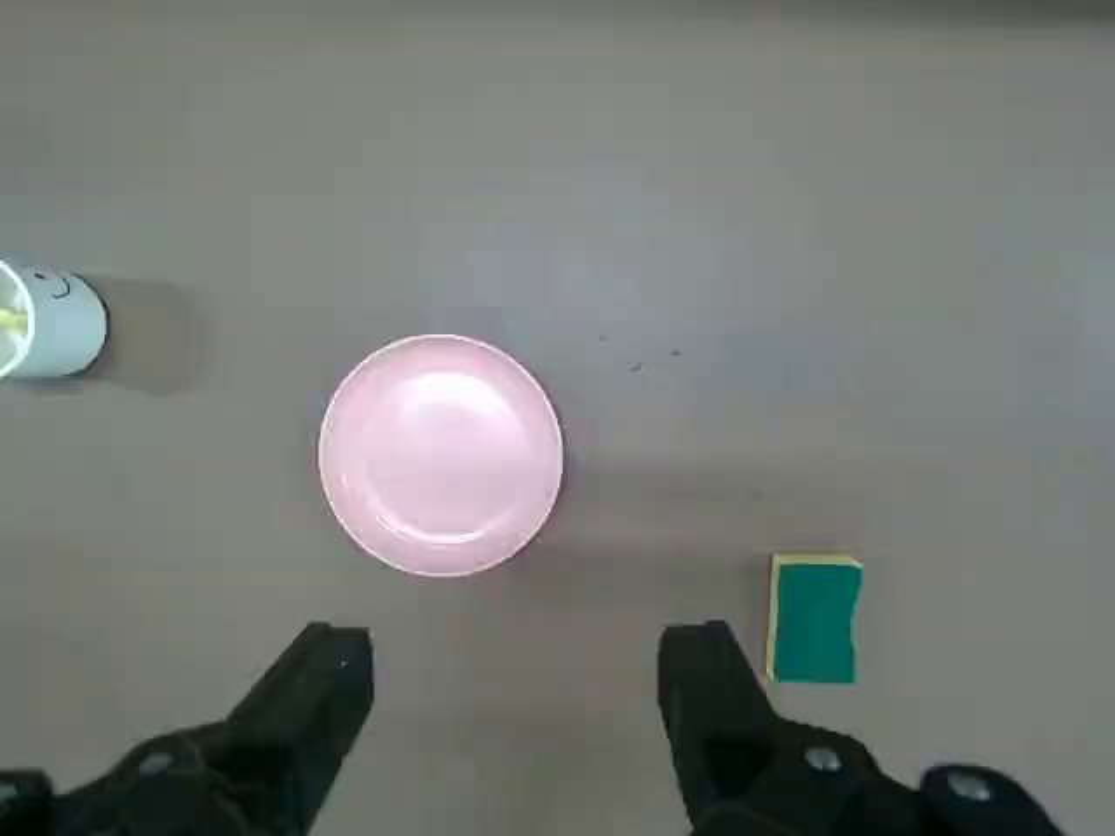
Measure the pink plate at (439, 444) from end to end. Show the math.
Actual span ≈ 19.9 cm
Edge pixels: (319, 455), (561, 455)
Span in the image = 561 − 319 = 242 px
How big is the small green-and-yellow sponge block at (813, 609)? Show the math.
Actual span ≈ 10.7 cm
Edge pixels: (810, 682), (817, 553)
Span in the image = √((817 − 810)² + (682 − 553)²) = 129 px
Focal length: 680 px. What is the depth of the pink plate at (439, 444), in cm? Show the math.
Distance from the camera = focal length × actual span / span in the image = 680 × 19.9 / 242 = 55.9 cm
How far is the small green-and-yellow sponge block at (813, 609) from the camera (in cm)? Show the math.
Distance from the camera = focal length × actual span / span in the image = 680 × 10.7 / 129 = 56.4 cm
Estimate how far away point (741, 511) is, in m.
0.567
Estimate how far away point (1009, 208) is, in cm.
53.9
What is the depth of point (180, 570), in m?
0.584
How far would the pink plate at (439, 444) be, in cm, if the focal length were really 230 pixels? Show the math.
Distance from the camera = focal length × actual span / span in the image = 230 × 19.9 / 242 = 18.9 cm
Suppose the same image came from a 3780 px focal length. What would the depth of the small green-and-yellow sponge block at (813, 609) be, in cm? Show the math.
Distance from the camera = focal length × actual span / span in the image = 3780 × 10.7 / 129 = 313.5 cm
